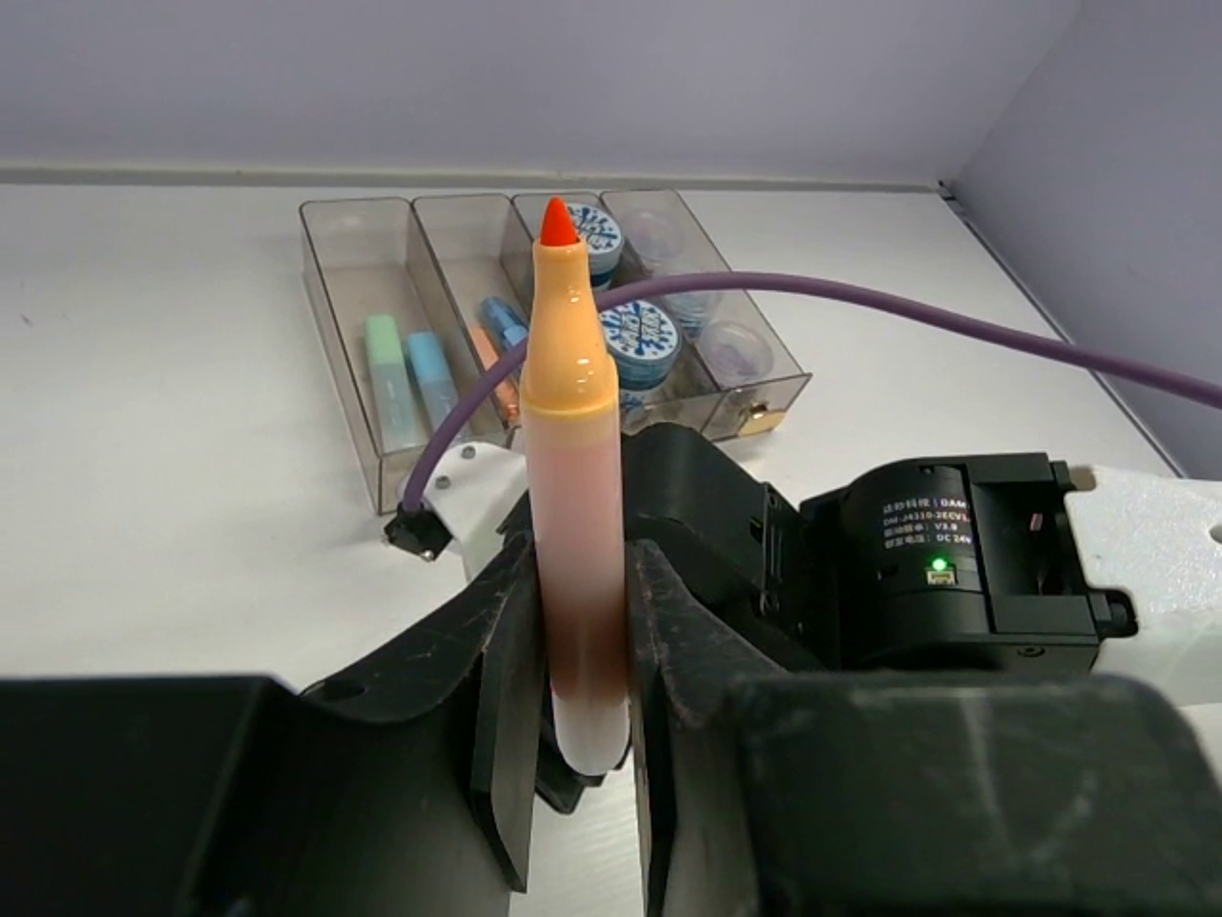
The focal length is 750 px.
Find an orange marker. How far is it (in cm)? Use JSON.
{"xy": [573, 516], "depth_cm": 11.2}
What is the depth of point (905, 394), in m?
0.670
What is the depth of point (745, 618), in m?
0.215
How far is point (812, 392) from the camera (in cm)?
63.7
